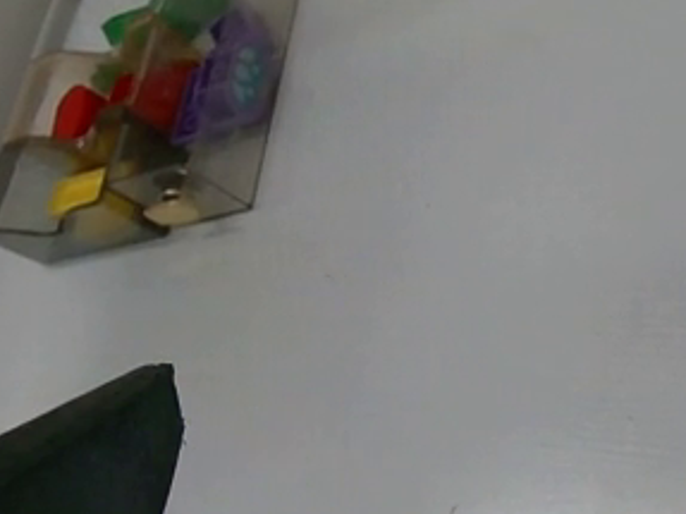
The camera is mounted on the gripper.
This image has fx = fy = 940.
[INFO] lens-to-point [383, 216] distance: 56.5 centimeters
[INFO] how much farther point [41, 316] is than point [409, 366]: 26.9 centimeters
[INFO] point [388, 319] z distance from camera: 53.0 centimeters
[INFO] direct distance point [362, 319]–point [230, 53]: 23.0 centimeters
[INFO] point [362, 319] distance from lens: 54.3 centimeters
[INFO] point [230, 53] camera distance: 66.4 centimeters
